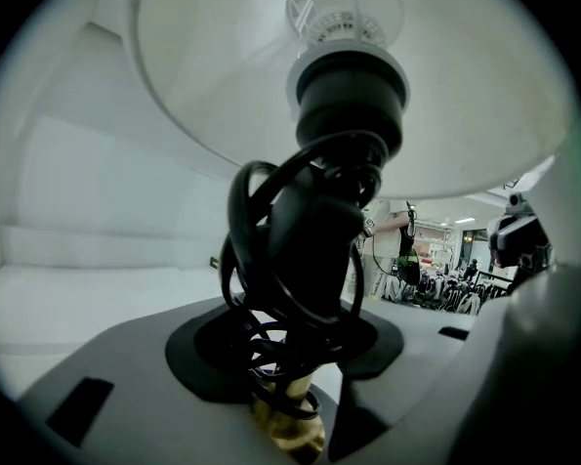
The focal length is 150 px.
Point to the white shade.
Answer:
(219, 65)

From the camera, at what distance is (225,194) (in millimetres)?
456

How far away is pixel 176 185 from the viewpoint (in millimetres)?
307

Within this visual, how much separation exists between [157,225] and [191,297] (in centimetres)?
20.1

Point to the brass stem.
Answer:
(292, 429)

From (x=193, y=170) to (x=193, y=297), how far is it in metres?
0.325

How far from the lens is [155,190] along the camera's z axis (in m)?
0.263

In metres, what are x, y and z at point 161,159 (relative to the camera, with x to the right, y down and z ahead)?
(-0.307, -0.171, 0.258)

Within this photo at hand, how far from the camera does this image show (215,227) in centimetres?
43.9

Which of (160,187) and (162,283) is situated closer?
(162,283)

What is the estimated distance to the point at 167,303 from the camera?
18.5cm

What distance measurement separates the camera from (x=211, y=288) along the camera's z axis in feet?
0.936

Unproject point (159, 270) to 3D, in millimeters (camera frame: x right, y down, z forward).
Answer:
(-301, 91, 269)

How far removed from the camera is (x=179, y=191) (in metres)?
0.317

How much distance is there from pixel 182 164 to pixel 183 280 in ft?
0.948

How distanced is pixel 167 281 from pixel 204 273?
11.0 centimetres

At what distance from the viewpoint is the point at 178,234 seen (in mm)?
331

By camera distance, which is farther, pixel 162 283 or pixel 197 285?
pixel 197 285

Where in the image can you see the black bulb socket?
[351,90]
